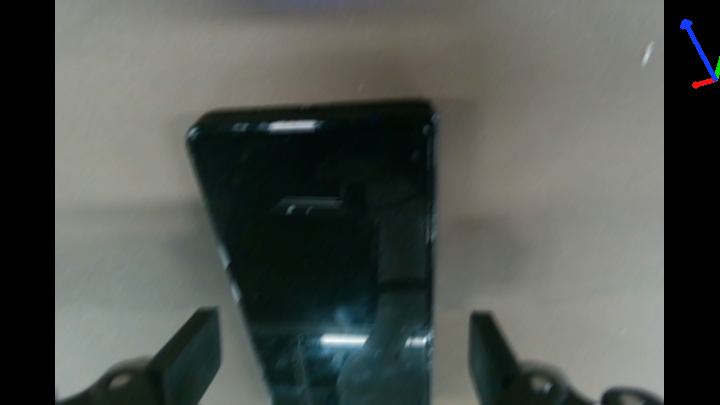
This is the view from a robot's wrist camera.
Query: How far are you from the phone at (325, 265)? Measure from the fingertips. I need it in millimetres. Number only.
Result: 36
